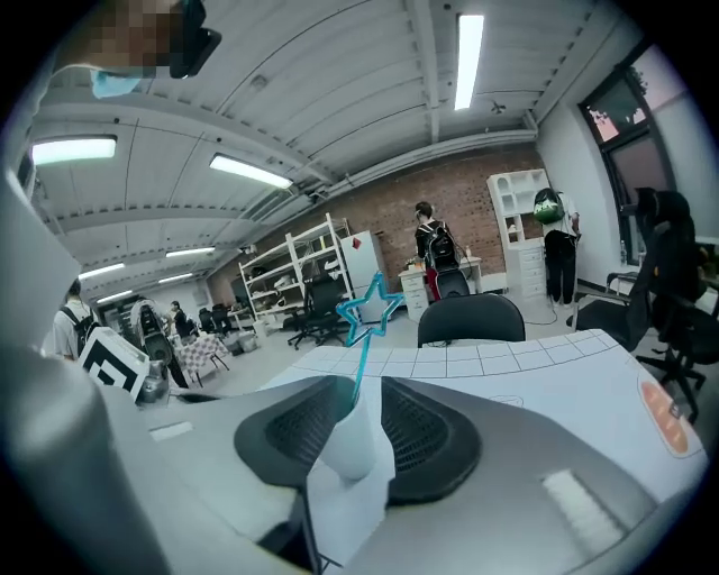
viewer distance to pixel (404,280)	2.48 meters
depth excess of pixel (271,310) over pixel (351,198)	0.75 meters
distance camera to pixel (358,239)	2.58 meters
distance from pixel (358,239) to pixel (404,280)	0.94 meters
distance between pixel (280,308) and pixel (351,198)	2.78 meters
pixel (339,204) observed depth	3.14 meters
camera depth of pixel (511,279)	2.13 meters
